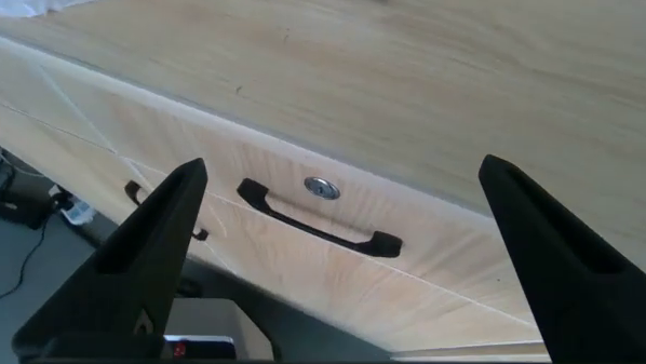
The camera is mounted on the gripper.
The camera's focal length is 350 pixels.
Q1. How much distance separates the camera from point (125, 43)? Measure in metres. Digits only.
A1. 0.188

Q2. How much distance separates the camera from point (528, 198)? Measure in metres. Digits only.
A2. 0.098

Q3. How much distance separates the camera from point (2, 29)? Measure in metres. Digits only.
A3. 0.189

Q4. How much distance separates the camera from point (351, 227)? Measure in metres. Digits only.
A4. 0.217

